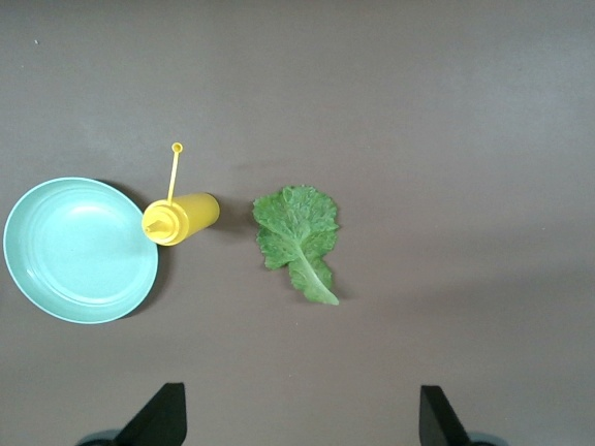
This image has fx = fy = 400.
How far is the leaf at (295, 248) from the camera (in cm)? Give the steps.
True span ≈ 13.7 cm
Edge pixels: (295, 186), (295, 287)
Span in the image = 287 - 186 = 101 px
Depth = focal length * true span / span in the image = 400 * 13.7 / 101 = 54.3 cm
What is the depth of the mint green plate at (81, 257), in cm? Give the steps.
True span ≈ 19.9 cm
Edge pixels: (48, 180), (109, 320)
Span in the image = sqrt((109 - 48)^2 + (320 - 180)^2) = 153 px
Depth = focal length * true span / span in the image = 400 * 19.9 / 153 = 52.0 cm
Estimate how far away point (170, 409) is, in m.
0.136
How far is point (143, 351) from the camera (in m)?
0.581
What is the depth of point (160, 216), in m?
0.395
